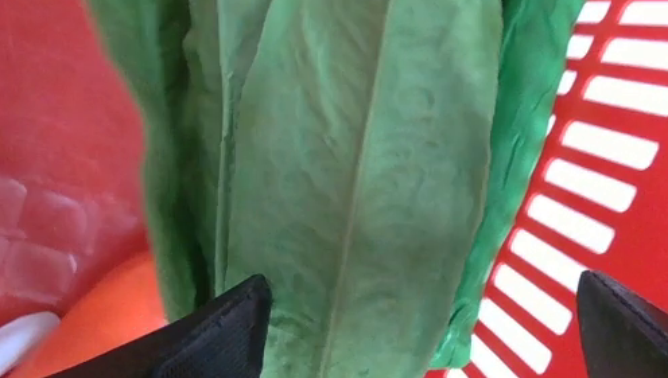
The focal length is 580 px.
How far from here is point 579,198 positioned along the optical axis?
0.19 metres

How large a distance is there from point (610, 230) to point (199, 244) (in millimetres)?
123

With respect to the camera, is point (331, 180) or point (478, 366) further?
point (478, 366)

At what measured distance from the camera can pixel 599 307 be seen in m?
0.12

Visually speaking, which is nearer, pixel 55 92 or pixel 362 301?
pixel 362 301

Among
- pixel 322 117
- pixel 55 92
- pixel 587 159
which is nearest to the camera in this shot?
pixel 322 117

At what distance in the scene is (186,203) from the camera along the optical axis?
15.5cm

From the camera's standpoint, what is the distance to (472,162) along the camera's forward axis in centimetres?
14.6

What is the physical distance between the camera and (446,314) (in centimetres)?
16.0

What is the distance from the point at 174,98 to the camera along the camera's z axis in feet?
0.50

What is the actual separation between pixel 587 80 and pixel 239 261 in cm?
14.0

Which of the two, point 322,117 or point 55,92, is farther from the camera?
point 55,92

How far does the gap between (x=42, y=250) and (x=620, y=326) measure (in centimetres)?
20.8

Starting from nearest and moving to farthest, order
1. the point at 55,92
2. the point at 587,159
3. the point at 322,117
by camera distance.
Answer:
the point at 322,117 < the point at 587,159 < the point at 55,92

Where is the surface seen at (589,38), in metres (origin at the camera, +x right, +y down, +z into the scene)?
(0.096, -0.057, 0.208)

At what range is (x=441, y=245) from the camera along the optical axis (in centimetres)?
15.3

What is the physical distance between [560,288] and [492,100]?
79mm

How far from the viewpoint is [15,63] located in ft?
0.71

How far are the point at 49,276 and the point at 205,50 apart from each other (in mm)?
140

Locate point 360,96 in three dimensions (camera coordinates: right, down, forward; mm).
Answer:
(7, -22, 137)

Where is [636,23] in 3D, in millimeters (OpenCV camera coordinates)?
(105, -58, 190)

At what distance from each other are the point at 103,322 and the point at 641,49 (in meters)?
0.21

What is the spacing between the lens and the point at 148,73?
0.493 feet
